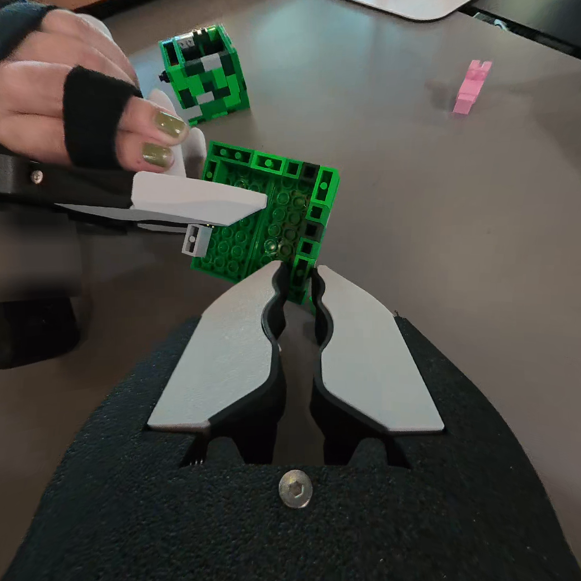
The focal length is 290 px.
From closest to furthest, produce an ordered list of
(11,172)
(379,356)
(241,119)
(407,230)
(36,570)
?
(36,570)
(379,356)
(11,172)
(407,230)
(241,119)

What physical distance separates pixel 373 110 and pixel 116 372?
30.4 centimetres

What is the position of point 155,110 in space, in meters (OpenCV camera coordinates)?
(-0.059, -0.079, 0.128)

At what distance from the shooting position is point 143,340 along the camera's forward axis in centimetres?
19.1

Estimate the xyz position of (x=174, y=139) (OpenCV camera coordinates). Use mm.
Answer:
(-52, -69, 133)

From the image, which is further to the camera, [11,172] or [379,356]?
[11,172]

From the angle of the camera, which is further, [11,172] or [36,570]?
[11,172]

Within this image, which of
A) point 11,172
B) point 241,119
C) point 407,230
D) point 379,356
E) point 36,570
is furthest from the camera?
point 241,119

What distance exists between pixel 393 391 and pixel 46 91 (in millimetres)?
172

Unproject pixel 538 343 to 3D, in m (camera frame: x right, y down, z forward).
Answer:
(0.139, 0.029, 0.158)

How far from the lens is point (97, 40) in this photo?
0.143 meters

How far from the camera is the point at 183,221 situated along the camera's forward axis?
0.141 metres

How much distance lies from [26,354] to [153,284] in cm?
7.7

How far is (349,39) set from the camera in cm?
33.9

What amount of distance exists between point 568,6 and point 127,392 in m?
0.550

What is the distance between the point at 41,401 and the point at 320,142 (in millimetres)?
281

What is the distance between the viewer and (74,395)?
18.0cm

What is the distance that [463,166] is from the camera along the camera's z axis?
0.738 ft

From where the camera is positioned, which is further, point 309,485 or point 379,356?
point 379,356

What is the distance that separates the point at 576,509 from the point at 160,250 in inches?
10.96

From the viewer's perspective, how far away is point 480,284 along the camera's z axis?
178mm

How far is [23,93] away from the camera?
124 mm

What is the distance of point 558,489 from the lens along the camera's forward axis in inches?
5.03
